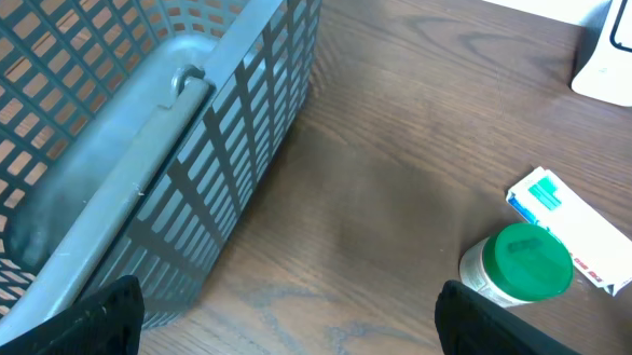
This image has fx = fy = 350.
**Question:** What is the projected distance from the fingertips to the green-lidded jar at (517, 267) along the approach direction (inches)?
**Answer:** The green-lidded jar at (517, 267) is 6.4 in ahead.

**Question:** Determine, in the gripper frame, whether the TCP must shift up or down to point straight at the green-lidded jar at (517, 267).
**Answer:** Move the gripper down.

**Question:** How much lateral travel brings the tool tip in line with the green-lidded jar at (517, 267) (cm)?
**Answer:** Should be 19.5 cm right.

